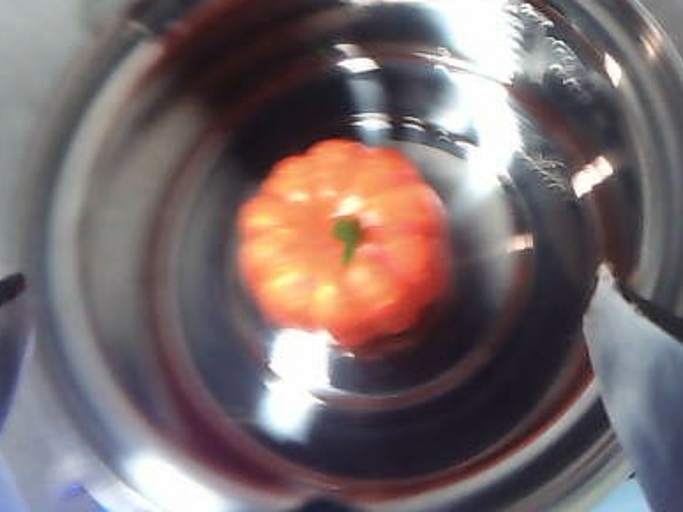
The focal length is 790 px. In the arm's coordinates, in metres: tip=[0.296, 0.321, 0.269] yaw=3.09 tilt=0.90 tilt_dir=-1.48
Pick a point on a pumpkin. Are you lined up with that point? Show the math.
Pumpkin: at (346, 240)
Where the gripper would land if lowered vertically: (398, 468)
Error right in the image ≈ -0.010 m
Error up in the image ≈ 0.068 m
Image right, in the arm's axes = (cos(yaw), sin(yaw)) = (cos(3.09), sin(3.09)) = (-0.999, 0.052)
Image up, in the arm's axes = (-sin(yaw), cos(yaw)) = (-0.052, -0.999)
Move = error right × image right + error up × image up = -0.010 × (-0.999, 0.052) + 0.068 × (-0.052, -0.999) = (0.006, -0.068) m
Target = tip + move = (0.296, 0.321) + (0.006, -0.068) = (0.302, 0.253) m
Distance to move = √(0.006² + (-0.068)²) = 0.068 m
Lined up (within 0.02 m)? 0.068 ≥ 0.02, so no
